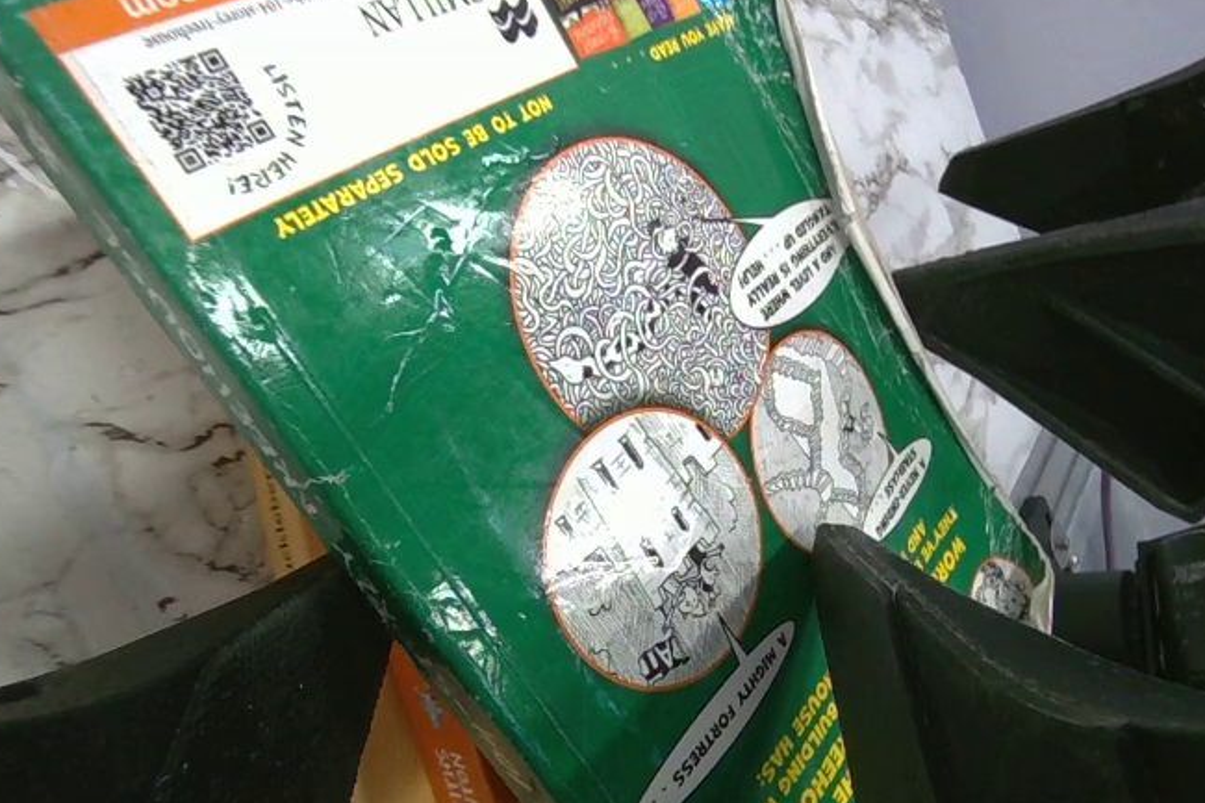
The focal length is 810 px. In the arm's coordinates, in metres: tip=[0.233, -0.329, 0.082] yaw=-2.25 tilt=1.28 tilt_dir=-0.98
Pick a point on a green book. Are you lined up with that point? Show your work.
Green book: at (479, 232)
Going straight down, the gripper lands at: (607, 541)
Offset right in the image ≈ -0.044 m
Offset up in the image ≈ 0.037 m
Image right, in the arm's axes = (cos(yaw), sin(yaw)) = (cos(-2.25), sin(-2.25)) = (-0.628, -0.778)
Image up, in the arm's axes = (-sin(yaw), cos(yaw)) = (0.778, -0.628)
Move = offset right × image right + offset up × image up = -0.044 × (-0.628, -0.778) + 0.037 × (0.778, -0.628) = (0.056, 0.011) m
Target = tip + move = (0.233, -0.329) + (0.056, 0.011) = (0.289, -0.318) m
Distance to move = √(0.056² + 0.011²) = 0.057 m
Lined up (within 0.02 m)? 0.057 ≥ 0.02, so no
